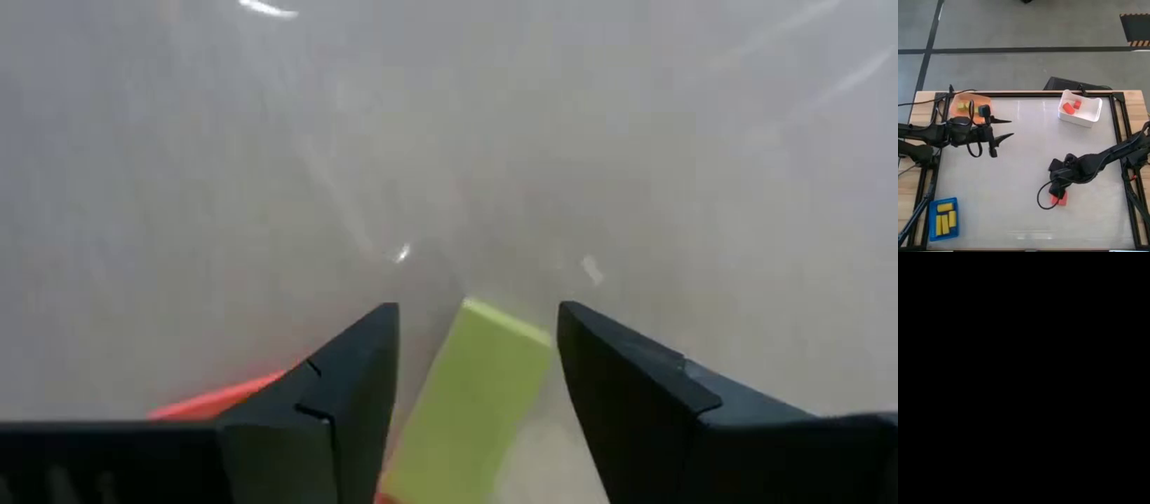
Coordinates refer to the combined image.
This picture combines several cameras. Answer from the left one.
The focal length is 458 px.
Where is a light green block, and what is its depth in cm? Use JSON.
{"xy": [476, 399], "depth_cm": 13.8}
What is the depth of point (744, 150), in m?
0.141
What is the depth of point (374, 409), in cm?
8.1
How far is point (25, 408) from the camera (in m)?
0.152
